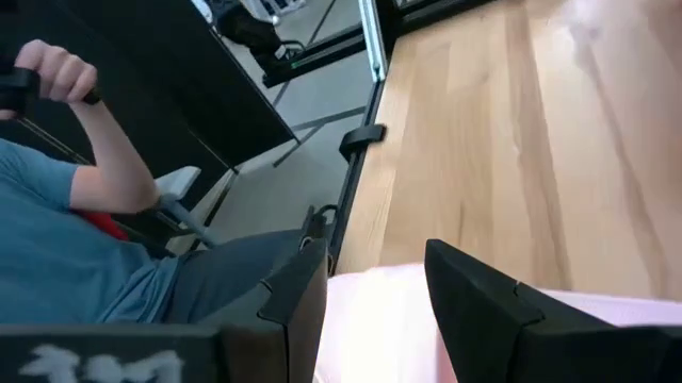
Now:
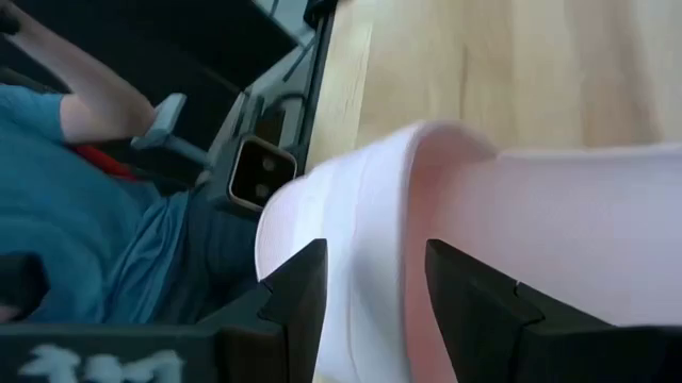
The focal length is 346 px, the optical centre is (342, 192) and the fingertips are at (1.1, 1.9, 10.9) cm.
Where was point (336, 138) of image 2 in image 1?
[364, 248]
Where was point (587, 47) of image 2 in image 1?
[535, 223]
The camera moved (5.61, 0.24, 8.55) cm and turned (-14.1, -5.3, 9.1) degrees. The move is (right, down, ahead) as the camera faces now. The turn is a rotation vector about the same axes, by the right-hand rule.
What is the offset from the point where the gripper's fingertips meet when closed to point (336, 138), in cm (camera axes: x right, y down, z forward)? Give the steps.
Same point in image 1: (364, 248)
Lens distortion: small
Corrected for the turn = (364, 248) rotated by (14.1, 5.3, -9.1) degrees = (398, 156)
Parallax in x = 398 - 336 = 62 px
Pixels from centre = 398 - 342 = 56 px
Depth = (focal length · move right - pixels from centre · move ahead) / parallax = (346 · 5.61 - 56 · 8.55) / 62 = (1941.06 - 478.8) / 62 = 1462.26 / 62 = 23.6 cm
Right of the camera = (x - centre x) · depth / focal length = (336 - 342) · 23.6 / 346 = -0.4 cm
Down from the camera = (y - centre y) · depth / focal length = (138 - 192) · 23.6 / 346 = -3.7 cm
From the fingertips = (right, down, depth) - fingertips = (-0.4, -3.7, 23.6) - (1.1, 1.9, 10.9) = (-1.5, -5.6, 12.7) cm
Is that point where the fingertips would close? no
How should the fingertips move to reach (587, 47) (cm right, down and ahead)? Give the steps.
Same point in image 1: (535, 223)
Lens distortion: small
Corrected for the turn = (535, 223) rotated by (14.1, 5.3, -9.1) degrees = (580, 101)
Parallax in y = 101 - 47 = 54 px
Pixels from centre = 101 - 192 = -91 px
Depth = (focal length · move down - pixels from centre · move ahead) / parallax = (346 · 0.24 - (-91) · 8.55) / 54 = (83.04 - (-778.05)) / 54 = 861.09 / 54 = 15.9 cm
Right of the camera ≈ 11.4 cm
Down from the camera ≈ -6.8 cm
From the fingertips = (right, down, depth) - fingertips = (11.4, -6.8, 15.9) - (1.1, 1.9, 10.9) = (10.3, -8.7, 5.0) cm
Is that point where the fingertips would close? no
